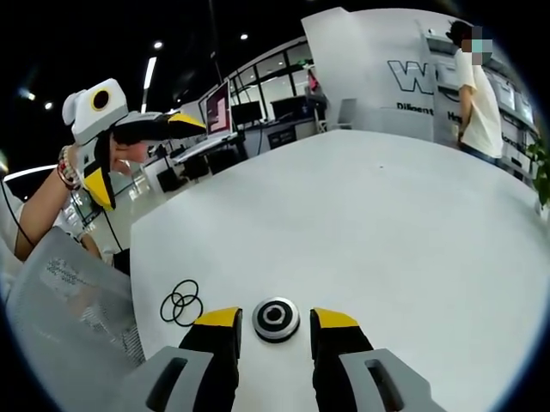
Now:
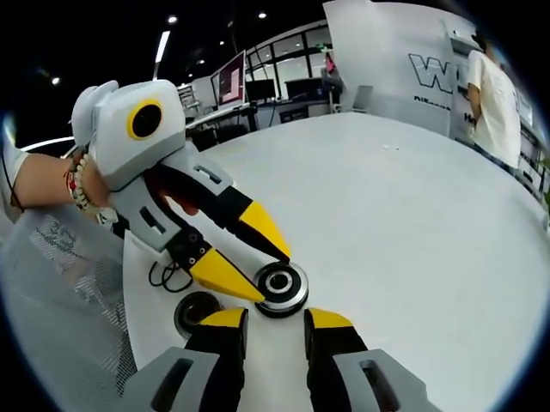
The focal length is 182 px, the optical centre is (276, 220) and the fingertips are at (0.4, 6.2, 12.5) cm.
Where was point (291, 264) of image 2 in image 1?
[285, 299]
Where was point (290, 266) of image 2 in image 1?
[283, 301]
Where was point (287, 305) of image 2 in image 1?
[281, 333]
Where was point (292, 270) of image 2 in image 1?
[285, 304]
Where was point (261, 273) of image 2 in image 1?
[259, 307]
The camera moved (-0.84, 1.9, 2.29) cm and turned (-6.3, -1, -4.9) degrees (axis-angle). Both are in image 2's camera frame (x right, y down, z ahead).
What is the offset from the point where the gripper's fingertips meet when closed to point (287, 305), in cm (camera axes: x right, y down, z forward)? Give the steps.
Match in image 1: (281, 333)
Lens distortion: too large to triangulate
Estimated depth ≈ 11.4 cm
Right of the camera ≈ 0.7 cm
Down from the camera ≈ 5.7 cm
From the fingertips = (right, down, depth) − fingertips = (0.7, 5.7, 11.4) − (0.4, 6.2, 12.5) = (0.3, -0.5, -1.1) cm
Would closing now pinch that exact spot? yes
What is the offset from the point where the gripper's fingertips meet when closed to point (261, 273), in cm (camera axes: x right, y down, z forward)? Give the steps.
Match in image 1: (259, 307)
Lens distortion: small
Without the rotation = (259, 307) rotated by (6.3, 1, 4.9) degrees = (257, 282)
Shift in y = 282 − 273 = 9 px, too small to triangulate
Estimated depth ≈ 13.4 cm
Right of the camera = (x − centre x) × depth / focal length = (261 − 276) × 13.4 / 182 = -1.1 cm
Down from the camera = (y − centre y) × depth / focal length = (273 − 220) × 13.4 / 182 = 3.9 cm
From the fingertips = (right, down, depth) − fingertips = (-1.1, 3.9, 13.4) − (0.4, 6.2, 12.5) = (-1.5, -2.3, 0.9) cm
Would closing now pinch that exact spot? no
